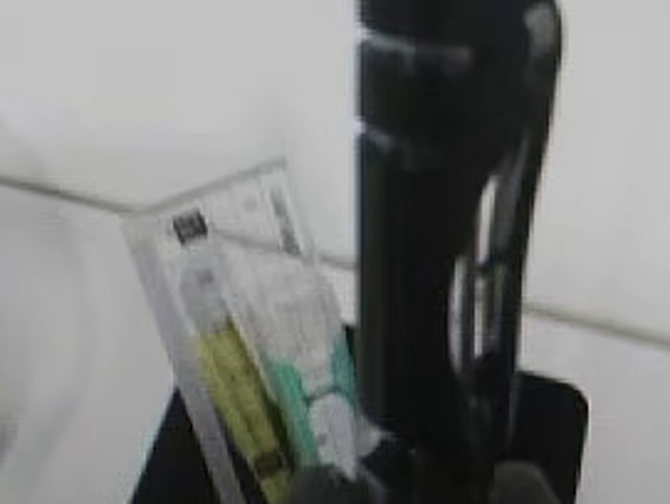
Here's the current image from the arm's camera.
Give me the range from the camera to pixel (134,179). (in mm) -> 374 millimetres
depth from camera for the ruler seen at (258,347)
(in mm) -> 217 millimetres
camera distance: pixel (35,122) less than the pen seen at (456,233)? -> no
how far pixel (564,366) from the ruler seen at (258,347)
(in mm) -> 140 millimetres
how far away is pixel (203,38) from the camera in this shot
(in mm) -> 403 millimetres
